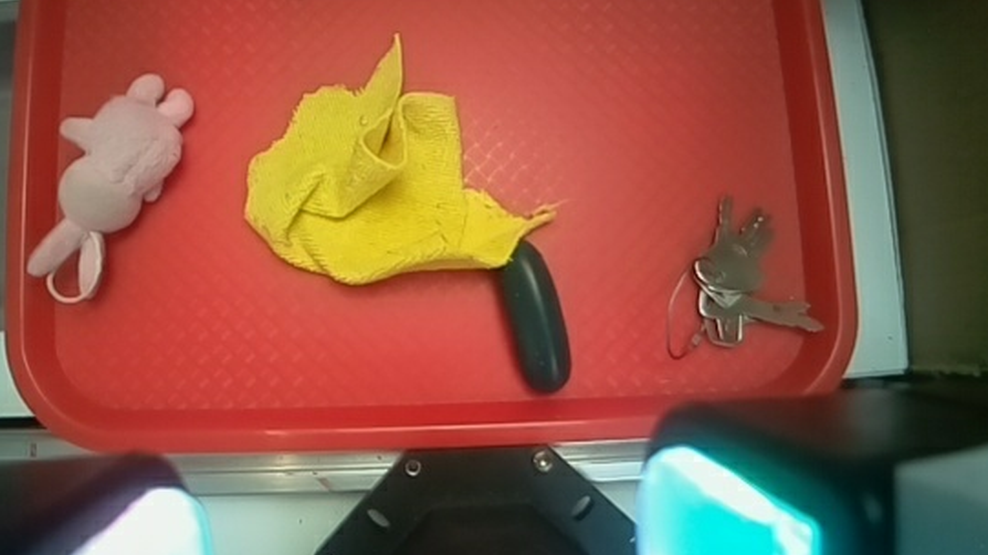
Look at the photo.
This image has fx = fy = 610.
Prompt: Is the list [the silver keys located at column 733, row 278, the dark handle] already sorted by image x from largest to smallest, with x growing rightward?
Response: Yes

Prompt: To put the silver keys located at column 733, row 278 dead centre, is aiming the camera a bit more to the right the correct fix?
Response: Yes

